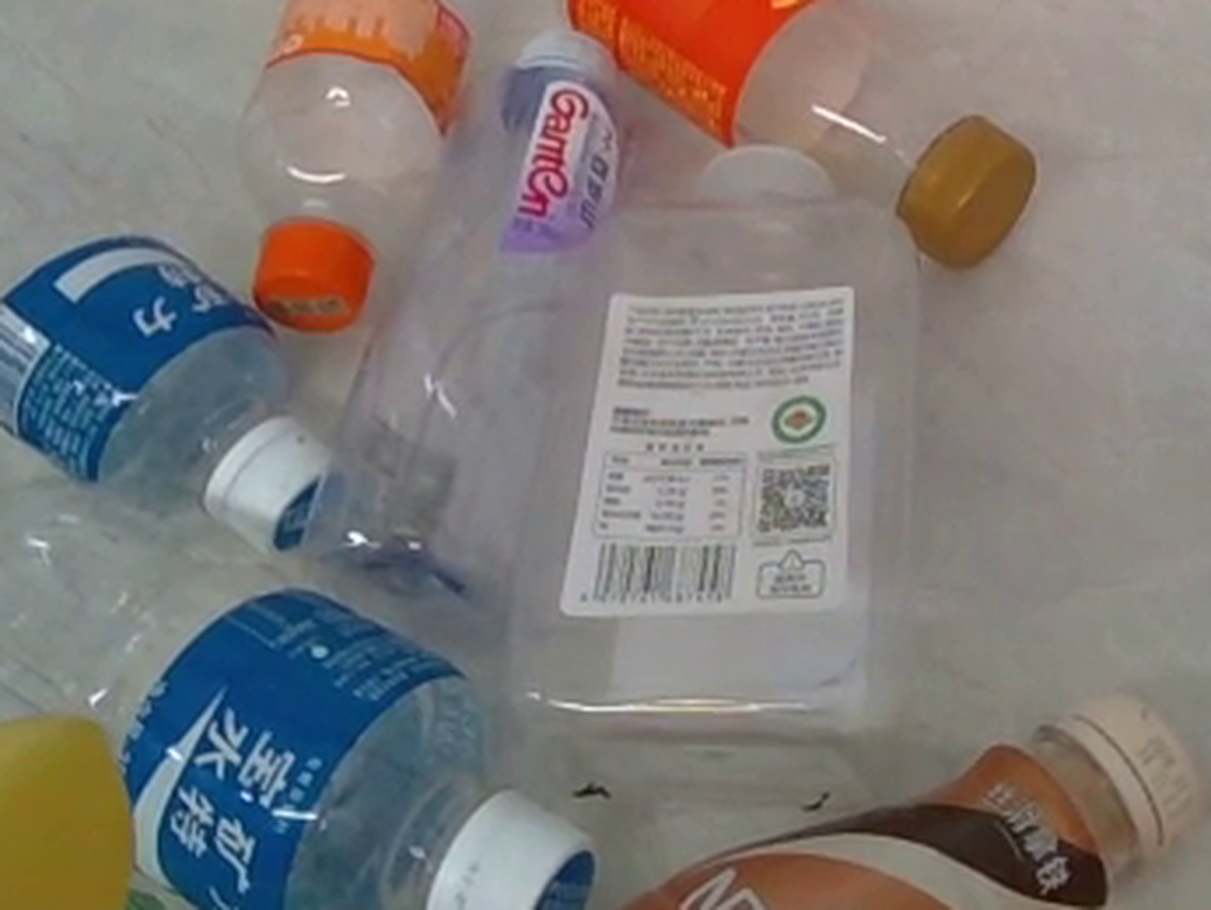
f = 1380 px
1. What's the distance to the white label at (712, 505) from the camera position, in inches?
11.7 inches
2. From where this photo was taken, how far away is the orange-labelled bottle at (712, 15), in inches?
15.5 inches
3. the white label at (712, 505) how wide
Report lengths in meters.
0.058 meters
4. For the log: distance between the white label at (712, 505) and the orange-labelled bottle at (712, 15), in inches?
6.1 inches
